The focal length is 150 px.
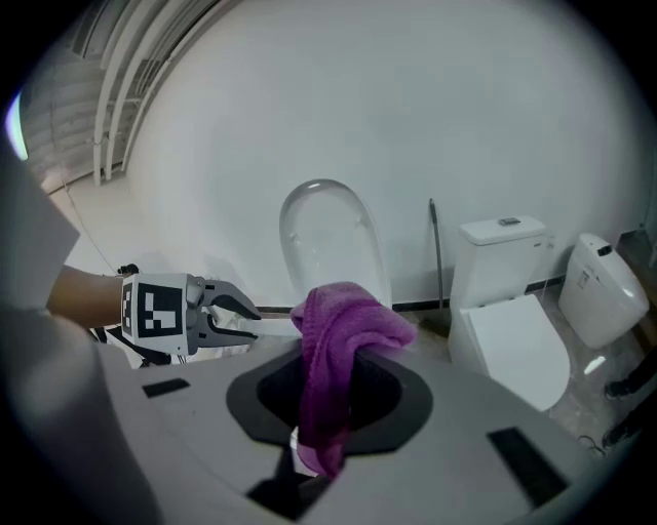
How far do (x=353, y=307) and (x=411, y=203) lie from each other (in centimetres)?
80.7

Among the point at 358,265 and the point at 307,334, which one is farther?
the point at 358,265

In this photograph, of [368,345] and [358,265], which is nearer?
[368,345]

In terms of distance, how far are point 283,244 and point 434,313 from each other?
112.1cm

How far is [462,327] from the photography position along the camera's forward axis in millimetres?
530

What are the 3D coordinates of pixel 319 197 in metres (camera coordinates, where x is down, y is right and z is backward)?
(-0.236, -0.041, -0.536)

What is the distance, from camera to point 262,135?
2.275 feet

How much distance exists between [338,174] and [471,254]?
0.692 m

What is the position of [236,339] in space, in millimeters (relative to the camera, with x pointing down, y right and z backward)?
(123, -150, -211)

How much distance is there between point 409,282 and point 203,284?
1.054 meters

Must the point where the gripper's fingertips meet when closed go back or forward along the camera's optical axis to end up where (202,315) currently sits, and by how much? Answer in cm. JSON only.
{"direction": "forward", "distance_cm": 7.6}

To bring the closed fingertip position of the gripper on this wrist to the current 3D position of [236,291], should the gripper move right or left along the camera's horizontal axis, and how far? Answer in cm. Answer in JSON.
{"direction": "left", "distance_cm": 15.3}

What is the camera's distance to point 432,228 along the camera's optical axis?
0.752 meters

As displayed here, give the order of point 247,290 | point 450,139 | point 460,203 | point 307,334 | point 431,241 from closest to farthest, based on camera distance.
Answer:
point 307,334, point 450,139, point 460,203, point 431,241, point 247,290

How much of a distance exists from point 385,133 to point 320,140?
314 mm

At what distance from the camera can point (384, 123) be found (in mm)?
554

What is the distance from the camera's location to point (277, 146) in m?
0.714

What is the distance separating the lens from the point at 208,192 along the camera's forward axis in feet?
3.161

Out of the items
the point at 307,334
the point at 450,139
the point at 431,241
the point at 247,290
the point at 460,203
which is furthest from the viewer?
the point at 247,290

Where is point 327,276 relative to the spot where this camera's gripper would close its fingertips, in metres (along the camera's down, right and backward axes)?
(0.007, -0.007, -0.572)

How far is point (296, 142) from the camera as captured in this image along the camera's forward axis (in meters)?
0.687

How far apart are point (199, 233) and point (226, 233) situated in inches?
16.05

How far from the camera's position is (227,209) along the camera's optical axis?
101.1 cm

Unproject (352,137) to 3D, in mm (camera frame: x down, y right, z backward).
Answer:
(-597, 102, -625)

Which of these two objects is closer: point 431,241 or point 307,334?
point 307,334

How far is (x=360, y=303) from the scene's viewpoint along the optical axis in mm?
99

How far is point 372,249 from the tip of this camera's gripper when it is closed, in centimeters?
48.2
